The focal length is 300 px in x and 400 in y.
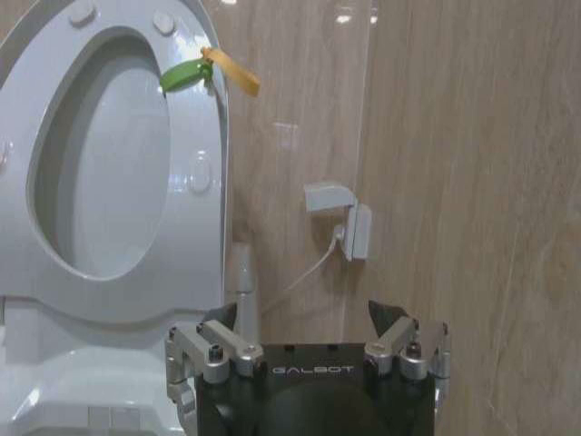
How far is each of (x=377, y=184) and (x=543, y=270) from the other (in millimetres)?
427

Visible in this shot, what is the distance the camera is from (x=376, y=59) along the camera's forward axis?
28.07 inches

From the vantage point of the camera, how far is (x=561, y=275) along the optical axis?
0.232 meters

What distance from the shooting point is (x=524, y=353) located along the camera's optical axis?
0.261 metres

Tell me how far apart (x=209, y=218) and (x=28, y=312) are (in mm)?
311

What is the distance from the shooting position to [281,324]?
0.843 metres

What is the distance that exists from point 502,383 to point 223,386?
291 mm

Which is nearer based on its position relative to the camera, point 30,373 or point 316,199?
point 30,373

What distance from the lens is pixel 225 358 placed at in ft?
0.415

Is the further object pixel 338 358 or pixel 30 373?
pixel 30 373

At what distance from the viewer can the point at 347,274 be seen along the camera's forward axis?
826 millimetres

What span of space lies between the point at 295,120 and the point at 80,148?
48.5 cm

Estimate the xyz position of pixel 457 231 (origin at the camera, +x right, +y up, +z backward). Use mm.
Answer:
(205, -9, -367)

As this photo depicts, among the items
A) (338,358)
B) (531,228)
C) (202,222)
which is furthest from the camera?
(202,222)

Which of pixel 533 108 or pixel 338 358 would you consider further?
pixel 533 108

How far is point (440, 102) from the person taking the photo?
42.4 centimetres

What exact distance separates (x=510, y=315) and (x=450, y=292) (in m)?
0.096

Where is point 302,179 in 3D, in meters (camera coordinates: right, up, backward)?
(0.026, 0.086, -0.808)

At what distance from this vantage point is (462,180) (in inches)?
14.32

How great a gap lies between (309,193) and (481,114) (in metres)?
0.397

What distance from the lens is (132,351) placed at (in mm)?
484

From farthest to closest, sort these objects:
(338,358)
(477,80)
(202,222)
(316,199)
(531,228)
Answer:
(316,199)
(202,222)
(477,80)
(531,228)
(338,358)

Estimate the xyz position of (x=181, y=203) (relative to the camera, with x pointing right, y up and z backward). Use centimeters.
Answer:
(-16.4, 2.0, -43.1)
